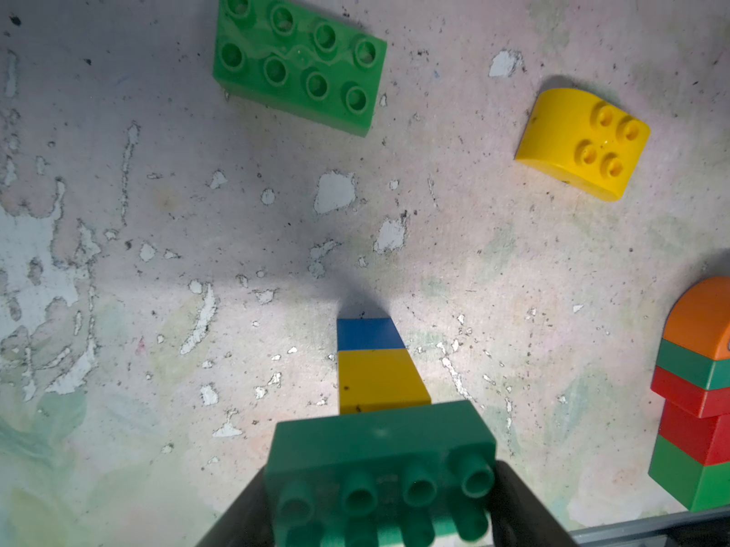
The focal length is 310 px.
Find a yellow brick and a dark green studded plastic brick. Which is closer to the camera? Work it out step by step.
Yellow brick: pixel (583, 141), depth ≈ 14.6 cm
Dark green studded plastic brick: pixel (294, 61), depth ≈ 12.3 cm
Compare the depths: 12.3 < 14.6
Closer to the camera: dark green studded plastic brick
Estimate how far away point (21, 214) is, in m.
0.137
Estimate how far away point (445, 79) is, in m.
0.147
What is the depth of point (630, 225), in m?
0.183
